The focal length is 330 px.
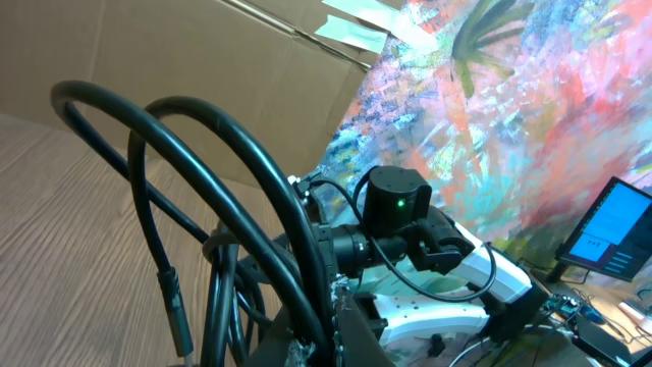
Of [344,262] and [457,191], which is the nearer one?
[344,262]

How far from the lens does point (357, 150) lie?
1.007m

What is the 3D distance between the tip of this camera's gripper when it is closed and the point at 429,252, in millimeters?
332

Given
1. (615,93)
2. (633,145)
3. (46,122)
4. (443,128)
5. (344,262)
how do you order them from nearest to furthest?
(344,262), (46,122), (443,128), (615,93), (633,145)

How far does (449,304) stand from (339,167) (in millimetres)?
569

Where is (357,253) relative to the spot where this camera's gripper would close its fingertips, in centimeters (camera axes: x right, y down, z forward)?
(3.6, 4.6, 28.8)

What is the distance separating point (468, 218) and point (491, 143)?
315mm

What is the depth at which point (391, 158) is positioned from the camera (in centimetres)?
104.9

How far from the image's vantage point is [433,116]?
1.004 meters

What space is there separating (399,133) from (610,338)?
1080 millimetres

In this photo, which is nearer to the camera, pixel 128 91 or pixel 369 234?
pixel 369 234

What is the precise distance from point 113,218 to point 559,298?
146.9 cm

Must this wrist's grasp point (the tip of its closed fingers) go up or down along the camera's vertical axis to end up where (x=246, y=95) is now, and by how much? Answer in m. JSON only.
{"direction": "up", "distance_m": 0.258}

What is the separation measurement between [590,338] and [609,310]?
58.1cm

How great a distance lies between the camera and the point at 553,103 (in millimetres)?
1074

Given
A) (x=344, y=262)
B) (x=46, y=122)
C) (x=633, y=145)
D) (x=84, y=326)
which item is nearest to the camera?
(x=344, y=262)

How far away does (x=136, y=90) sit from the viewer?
0.778 m

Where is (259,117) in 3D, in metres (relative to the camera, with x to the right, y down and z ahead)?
(-0.179, -0.175, 0.876)

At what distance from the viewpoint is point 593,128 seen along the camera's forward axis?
3.830 ft

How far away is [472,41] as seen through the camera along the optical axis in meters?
0.903

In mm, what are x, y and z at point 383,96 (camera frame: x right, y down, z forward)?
(159, -247, 934)

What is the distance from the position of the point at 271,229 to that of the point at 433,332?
0.462 meters

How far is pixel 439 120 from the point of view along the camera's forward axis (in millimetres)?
1015

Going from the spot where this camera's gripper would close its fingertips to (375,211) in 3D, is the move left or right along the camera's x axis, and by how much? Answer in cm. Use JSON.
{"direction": "right", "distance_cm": 5.7}

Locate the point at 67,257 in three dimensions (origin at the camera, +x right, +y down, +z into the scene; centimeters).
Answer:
(-41.8, 11.8, 52.9)

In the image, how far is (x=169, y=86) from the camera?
0.789 metres
